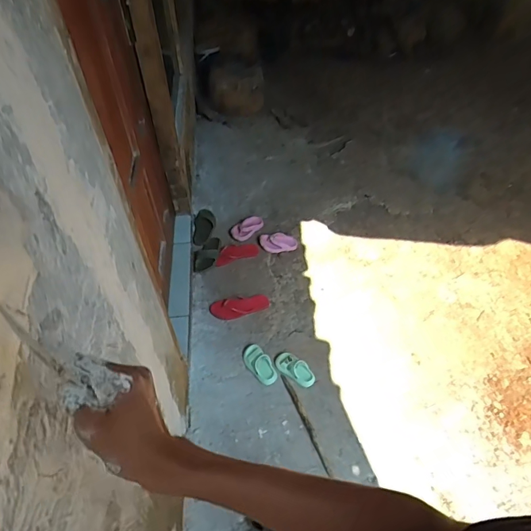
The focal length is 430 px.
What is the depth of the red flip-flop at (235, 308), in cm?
181.1
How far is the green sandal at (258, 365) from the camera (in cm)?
165.4
